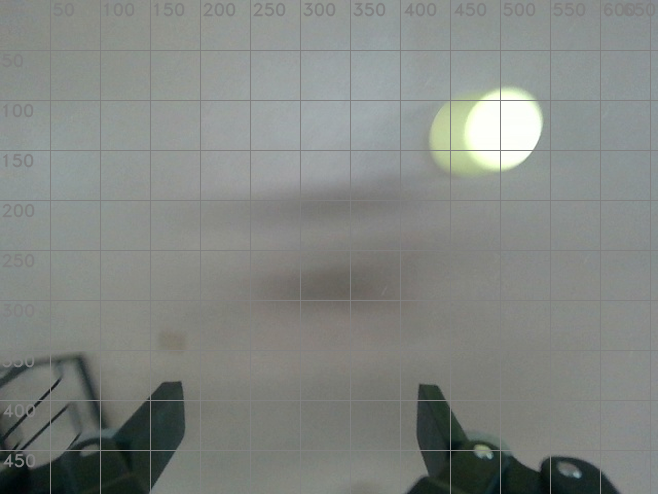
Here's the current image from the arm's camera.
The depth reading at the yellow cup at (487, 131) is 297 mm.
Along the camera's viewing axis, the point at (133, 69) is 374 mm out.
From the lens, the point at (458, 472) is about 97 mm away.
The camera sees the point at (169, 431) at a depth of 136 mm.
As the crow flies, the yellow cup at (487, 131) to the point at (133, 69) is 326 mm.
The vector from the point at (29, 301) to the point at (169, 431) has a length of 405 mm.
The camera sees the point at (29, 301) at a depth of 432 mm.
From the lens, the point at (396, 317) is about 420 mm away.
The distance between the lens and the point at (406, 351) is 428 mm.
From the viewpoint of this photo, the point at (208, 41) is 366 mm away.
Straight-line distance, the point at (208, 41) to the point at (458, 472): 393 mm.
